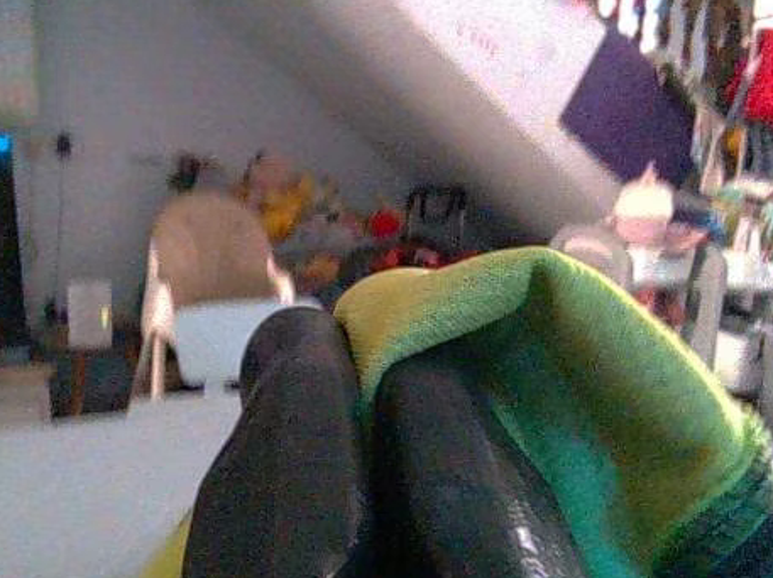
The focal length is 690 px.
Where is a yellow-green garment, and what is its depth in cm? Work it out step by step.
Position in the image: (660, 474)
Edge pixels: (406, 269), (714, 566)
Size in pixels = sqrt((714 - 406)**2 + (566 - 269)**2) = 428 px
Real size ~ 4.9 cm
Depth = focal length * real size / size in pixels = 690 * 4.9 / 428 = 7.9 cm
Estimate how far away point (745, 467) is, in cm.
7.5
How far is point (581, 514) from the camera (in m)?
0.082
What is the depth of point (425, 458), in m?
0.066
